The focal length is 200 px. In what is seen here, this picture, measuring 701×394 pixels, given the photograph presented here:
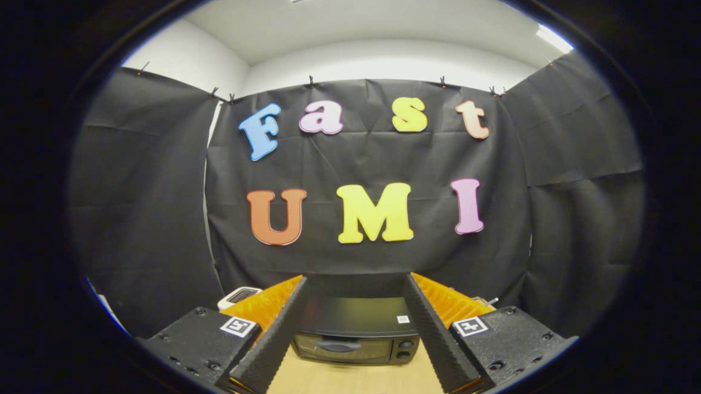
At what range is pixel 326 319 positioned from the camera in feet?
1.460

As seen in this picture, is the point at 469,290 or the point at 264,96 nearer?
the point at 469,290

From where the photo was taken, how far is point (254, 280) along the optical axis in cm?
84.5

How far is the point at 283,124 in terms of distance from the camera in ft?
3.340

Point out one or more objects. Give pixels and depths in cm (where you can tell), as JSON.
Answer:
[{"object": "toaster oven", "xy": [356, 335], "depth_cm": 36.3}, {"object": "wooden table", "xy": [341, 389]}]

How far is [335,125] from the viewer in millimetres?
975

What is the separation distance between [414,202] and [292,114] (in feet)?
2.921

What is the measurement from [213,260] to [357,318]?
950mm

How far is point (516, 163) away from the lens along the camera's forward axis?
82.5 cm

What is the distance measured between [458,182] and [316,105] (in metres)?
0.920

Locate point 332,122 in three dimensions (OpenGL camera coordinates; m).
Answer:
(-0.101, 0.458, -0.979)

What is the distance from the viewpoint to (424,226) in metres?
0.876

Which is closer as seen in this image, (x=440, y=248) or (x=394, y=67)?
(x=440, y=248)

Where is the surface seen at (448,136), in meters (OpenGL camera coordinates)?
(0.527, 0.384, -0.915)

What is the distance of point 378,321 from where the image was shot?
430 mm

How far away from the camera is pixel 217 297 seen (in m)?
0.793

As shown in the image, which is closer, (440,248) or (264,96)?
(440,248)

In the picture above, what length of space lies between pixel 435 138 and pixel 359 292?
3.226 feet
